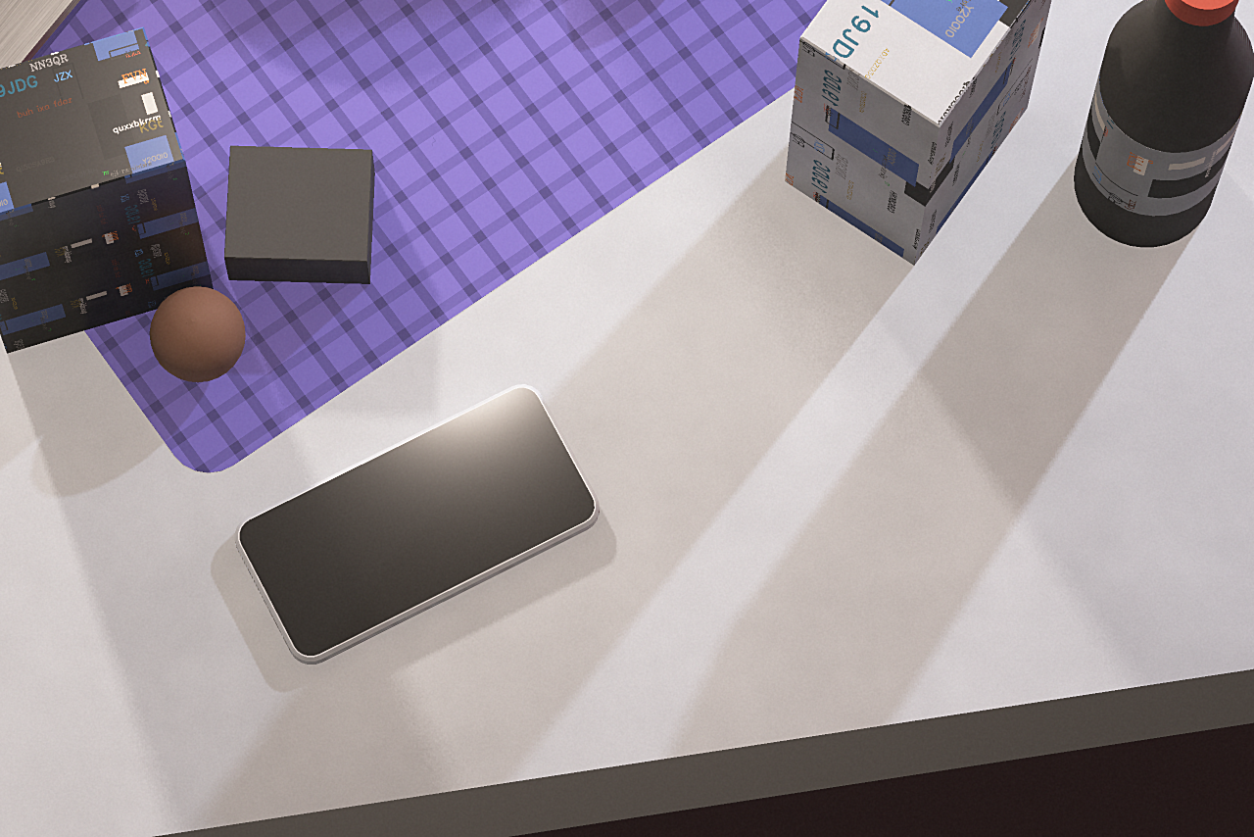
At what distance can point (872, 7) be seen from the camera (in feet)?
6.613

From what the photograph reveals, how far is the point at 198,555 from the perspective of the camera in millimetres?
2119

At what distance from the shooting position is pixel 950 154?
2.067 m

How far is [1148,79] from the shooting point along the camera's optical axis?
6.607 feet

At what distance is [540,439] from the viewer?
212.7 centimetres

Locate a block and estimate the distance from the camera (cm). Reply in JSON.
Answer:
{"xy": [300, 215], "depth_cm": 213.3}

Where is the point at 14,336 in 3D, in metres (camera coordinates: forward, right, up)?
(2.127, -0.255, 0.034)

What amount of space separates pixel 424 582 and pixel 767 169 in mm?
234

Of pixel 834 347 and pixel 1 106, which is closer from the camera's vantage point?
pixel 1 106

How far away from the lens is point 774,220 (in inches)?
85.24

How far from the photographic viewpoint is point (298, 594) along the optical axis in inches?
82.91

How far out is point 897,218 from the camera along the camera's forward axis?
2.120 metres

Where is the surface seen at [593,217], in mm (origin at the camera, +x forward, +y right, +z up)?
(2165, -14, 85)

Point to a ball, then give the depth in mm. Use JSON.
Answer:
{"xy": [197, 334], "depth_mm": 2107}

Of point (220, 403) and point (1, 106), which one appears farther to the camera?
point (220, 403)

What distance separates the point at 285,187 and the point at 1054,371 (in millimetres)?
332

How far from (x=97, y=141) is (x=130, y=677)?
0.238 meters

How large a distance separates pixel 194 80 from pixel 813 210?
0.886 feet
